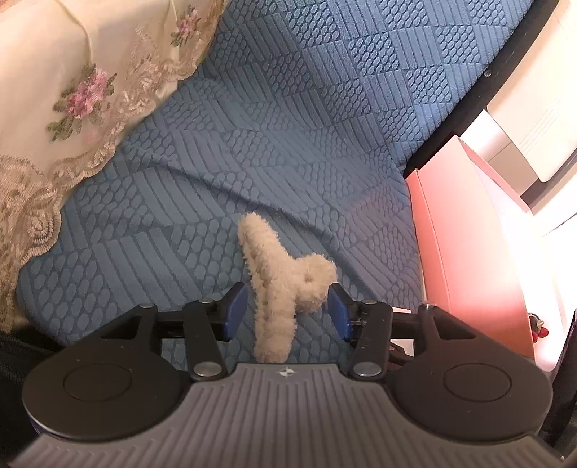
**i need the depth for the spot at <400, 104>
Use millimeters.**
351 millimeters

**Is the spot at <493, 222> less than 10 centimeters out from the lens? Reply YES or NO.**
NO

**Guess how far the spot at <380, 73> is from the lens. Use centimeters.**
32.4 centimeters

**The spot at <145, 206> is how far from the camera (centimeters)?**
20.4 centimeters

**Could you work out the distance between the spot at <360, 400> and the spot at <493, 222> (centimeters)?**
28.6 centimeters

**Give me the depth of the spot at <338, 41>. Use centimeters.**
29.9 centimeters

